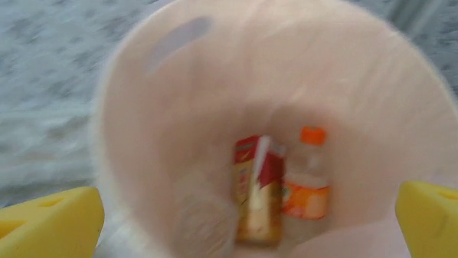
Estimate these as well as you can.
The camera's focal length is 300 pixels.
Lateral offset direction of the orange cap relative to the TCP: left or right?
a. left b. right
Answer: b. right
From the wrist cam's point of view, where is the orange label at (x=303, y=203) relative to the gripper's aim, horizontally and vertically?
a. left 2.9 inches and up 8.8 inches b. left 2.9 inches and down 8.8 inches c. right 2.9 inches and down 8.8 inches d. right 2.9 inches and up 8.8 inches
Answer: c. right 2.9 inches and down 8.8 inches
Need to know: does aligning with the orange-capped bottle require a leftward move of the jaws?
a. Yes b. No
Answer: b. No
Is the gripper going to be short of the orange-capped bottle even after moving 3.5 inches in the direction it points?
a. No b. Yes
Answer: b. Yes
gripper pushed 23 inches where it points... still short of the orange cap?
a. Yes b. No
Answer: b. No
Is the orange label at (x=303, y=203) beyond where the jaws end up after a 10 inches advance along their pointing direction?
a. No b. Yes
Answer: a. No
